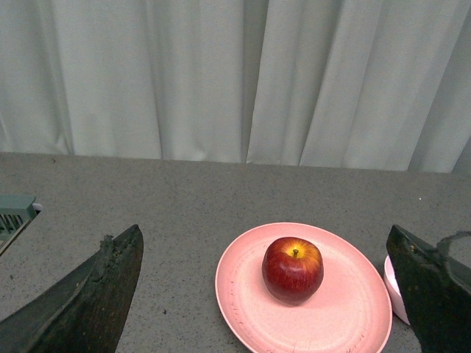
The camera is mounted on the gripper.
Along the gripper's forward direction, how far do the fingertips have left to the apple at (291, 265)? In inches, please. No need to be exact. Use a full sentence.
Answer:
Along where the gripper points, the separation between its tips and the apple at (291, 265) is 7 in.
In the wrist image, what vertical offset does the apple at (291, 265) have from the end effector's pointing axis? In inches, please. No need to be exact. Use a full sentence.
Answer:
In the gripper's frame, the apple at (291, 265)'s up/down displacement from the approach line is 8 in down.
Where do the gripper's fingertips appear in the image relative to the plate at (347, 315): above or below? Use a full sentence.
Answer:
In the image, the gripper's fingertips are above the plate at (347, 315).
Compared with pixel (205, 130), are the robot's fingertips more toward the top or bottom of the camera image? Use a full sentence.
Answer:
The robot's fingertips are closer to the bottom edge than pixel (205, 130).
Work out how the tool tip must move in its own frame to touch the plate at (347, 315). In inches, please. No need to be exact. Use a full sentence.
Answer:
In the end effector's own frame, reaching the plate at (347, 315) takes a move of 5 in to the right, 11 in down and 6 in forward.
